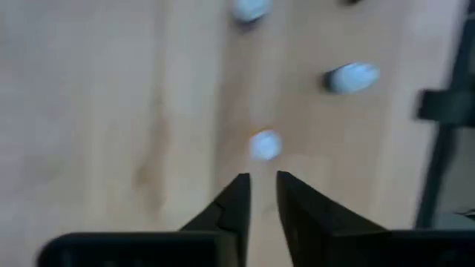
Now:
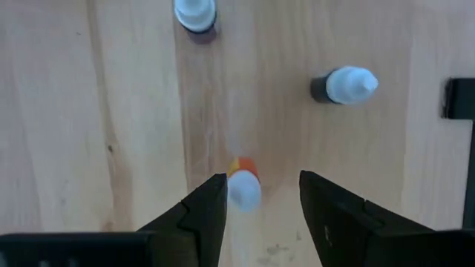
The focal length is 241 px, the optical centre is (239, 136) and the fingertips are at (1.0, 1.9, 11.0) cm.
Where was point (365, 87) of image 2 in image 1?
[363, 80]
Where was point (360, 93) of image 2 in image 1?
[358, 86]
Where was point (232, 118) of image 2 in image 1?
[258, 93]
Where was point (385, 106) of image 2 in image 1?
[373, 103]
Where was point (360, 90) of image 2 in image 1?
[358, 84]
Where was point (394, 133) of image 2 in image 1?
[377, 124]
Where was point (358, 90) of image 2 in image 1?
[356, 85]
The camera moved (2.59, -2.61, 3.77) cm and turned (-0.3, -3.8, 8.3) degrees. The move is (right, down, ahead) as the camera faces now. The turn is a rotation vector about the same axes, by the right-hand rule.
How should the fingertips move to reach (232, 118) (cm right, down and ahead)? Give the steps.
In image 1: (258, 93)
Lens distortion: small
Without the rotation = (258, 93) rotated by (0.3, 3.8, -8.3) degrees = (268, 88)
Shift in x = 268 - 232 = 36 px
Pixels from centre = 268 - 239 = 29 px
Depth = (focal length · move right - pixels from centre · move ahead) / shift = (241 · 2.59 - 29 · 3.77) / 36 = (624.19 - 109.33) / 36 = 514.86 / 36 = 14.3 cm
Right of the camera = (x - centre x) · depth / focal length = (232 - 239) · 14.3 / 241 = -0.4 cm
Down from the camera = (y - centre y) · depth / focal length = (118 - 136) · 14.3 / 241 = -1.1 cm
Offset = (right, down, depth) - fingertips = (-0.4, -1.1, 14.3) - (1.0, 1.9, 11.0) = (-1.4, -3.0, 3.3) cm
Would closing now pinch that exact spot? no
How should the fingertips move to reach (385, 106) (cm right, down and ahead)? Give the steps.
In image 1: (373, 103)
Lens distortion: small
Without the rotation = (373, 103) rotated by (0.3, 3.8, -8.3) degrees = (388, 79)
Shift in y = 79 - 106 = -27 px
Pixels from centre = 79 - 136 = -57 px
Depth = (focal length · move down - pixels from centre · move ahead) / shift = (241 · (-2.61) - (-57) · 3.77) / (-27) = (-629.01 - (-214.89)) / (-27) = -414.12 / (-27) = 15.3 cm
Right of the camera = (x - centre x) · depth / focal length = (385 - 239) · 15.3 / 241 = 9.3 cm
Down from the camera = (y - centre y) · depth / focal length = (106 - 136) · 15.3 / 241 = -1.9 cm
Offset = (right, down, depth) - fingertips = (9.3, -1.9, 15.3) - (1.0, 1.9, 11.0) = (8.3, -3.8, 4.3) cm
Would closing now pinch that exact spot? no
